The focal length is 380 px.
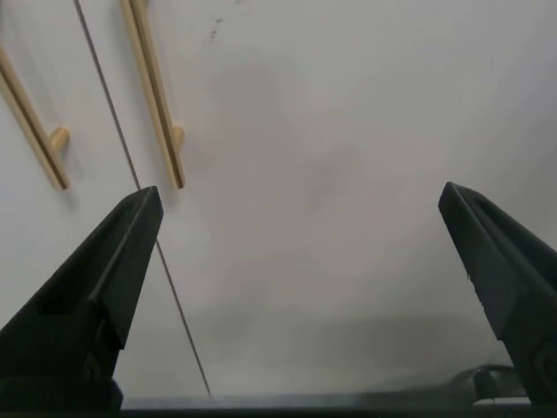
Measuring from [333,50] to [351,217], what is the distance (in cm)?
14.4

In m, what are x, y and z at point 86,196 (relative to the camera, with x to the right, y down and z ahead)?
(-0.150, -0.010, 0.291)

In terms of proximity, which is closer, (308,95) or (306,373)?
(308,95)

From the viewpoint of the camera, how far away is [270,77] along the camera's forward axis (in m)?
0.233

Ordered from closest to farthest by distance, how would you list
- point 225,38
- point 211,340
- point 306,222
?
point 225,38
point 306,222
point 211,340

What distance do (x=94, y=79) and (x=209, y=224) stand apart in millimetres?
141

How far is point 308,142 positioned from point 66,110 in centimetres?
16.2

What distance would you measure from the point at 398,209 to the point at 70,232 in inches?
11.05

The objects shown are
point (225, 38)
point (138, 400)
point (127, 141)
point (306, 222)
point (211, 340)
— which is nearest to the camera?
point (225, 38)

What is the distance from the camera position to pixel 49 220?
306mm

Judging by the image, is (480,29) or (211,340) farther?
(211,340)

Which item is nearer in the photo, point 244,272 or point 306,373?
point 244,272

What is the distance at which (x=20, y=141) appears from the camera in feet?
0.832

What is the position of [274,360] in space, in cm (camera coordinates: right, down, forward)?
(-0.5, 20.4, 50.2)

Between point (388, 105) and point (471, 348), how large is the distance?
407mm

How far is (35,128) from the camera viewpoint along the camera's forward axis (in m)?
0.227

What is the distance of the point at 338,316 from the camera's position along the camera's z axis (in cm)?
42.9

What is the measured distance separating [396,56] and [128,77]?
0.164m

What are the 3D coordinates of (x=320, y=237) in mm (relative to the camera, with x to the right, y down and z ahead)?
(38, 25, 337)

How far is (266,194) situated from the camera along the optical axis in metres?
0.298

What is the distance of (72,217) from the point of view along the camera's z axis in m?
0.305

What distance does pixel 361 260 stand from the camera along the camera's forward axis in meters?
0.361

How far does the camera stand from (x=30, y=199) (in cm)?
28.9
